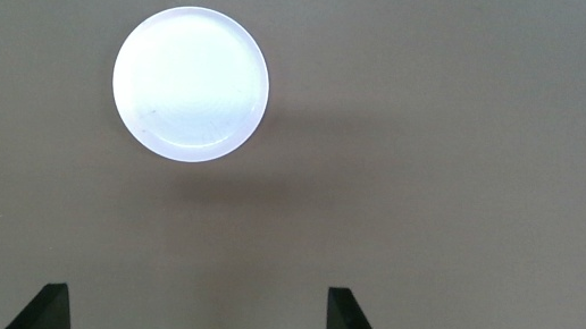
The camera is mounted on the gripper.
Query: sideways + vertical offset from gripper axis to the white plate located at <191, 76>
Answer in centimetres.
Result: Left by 3.4 centimetres and up by 9.1 centimetres
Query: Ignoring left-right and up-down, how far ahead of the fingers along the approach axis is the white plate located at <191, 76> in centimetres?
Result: 38.7 centimetres
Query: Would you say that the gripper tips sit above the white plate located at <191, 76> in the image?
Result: No
